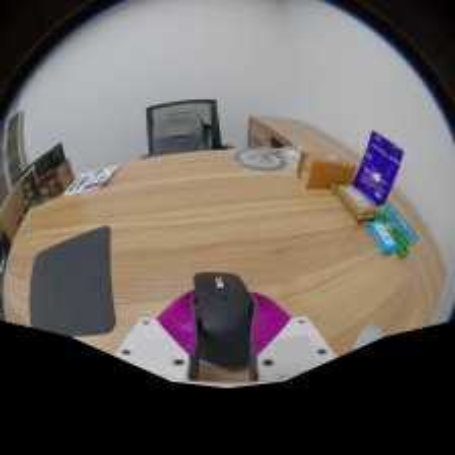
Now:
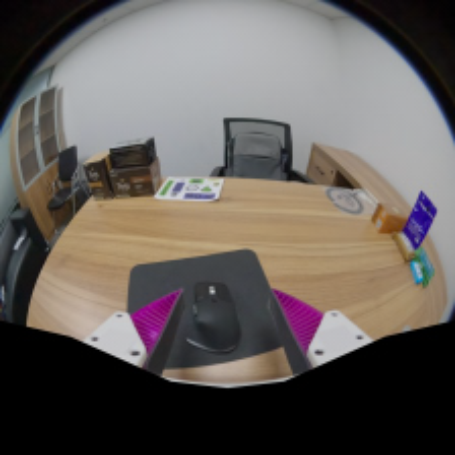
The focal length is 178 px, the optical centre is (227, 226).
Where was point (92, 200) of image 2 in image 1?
[31, 209]
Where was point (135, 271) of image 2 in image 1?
[36, 258]
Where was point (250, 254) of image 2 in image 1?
[105, 231]
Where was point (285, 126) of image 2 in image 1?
[210, 102]
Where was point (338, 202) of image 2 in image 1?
[247, 161]
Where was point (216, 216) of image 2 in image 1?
[96, 199]
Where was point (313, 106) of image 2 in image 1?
[252, 81]
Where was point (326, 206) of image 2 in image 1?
[226, 167]
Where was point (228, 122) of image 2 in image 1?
[151, 111]
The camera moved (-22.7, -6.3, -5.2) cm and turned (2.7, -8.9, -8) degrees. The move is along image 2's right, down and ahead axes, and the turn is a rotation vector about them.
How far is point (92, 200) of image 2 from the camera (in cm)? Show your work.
In image 1: (31, 209)
Lens distortion: too large to triangulate
Depth ≈ 50.6 cm
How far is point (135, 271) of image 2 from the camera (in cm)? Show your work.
In image 1: (36, 258)
Lens distortion: too large to triangulate
Depth ≈ 31.0 cm
